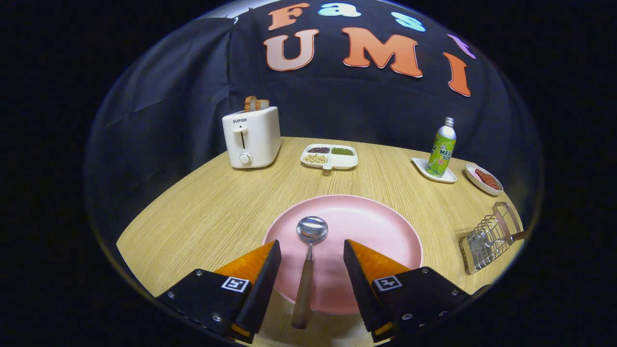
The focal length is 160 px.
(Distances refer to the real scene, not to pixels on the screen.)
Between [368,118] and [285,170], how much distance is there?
47.1 centimetres

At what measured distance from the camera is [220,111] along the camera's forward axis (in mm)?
688

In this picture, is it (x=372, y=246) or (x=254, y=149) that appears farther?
(x=254, y=149)

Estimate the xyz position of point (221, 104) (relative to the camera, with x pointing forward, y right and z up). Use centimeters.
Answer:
(67.2, -50.2, 47.6)

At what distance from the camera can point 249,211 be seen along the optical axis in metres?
0.255

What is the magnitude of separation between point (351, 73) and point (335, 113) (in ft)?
0.757

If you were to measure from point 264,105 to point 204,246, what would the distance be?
1.367 ft

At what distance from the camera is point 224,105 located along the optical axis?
2.256ft

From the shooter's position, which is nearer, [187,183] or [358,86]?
[187,183]

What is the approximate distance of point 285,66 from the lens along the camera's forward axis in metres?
0.547

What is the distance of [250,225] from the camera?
226 millimetres

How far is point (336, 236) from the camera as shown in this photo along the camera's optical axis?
0.672ft

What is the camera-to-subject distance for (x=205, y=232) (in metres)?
0.198

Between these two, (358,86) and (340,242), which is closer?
(340,242)

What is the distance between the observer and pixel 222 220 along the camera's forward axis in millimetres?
231

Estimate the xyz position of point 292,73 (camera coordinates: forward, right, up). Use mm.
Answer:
(565, -88, 567)

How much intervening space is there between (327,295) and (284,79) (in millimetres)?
843

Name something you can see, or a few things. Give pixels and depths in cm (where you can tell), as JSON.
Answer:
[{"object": "pink plate", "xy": [381, 226], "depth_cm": 21.4}, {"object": "small white tray", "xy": [445, 179], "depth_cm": 33.9}, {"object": "spoon", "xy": [308, 260], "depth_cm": 15.1}, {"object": "wire cutlery holder", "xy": [489, 238]}, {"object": "small white bowl", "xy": [484, 180]}, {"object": "green bottle", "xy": [441, 148], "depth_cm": 30.4}]
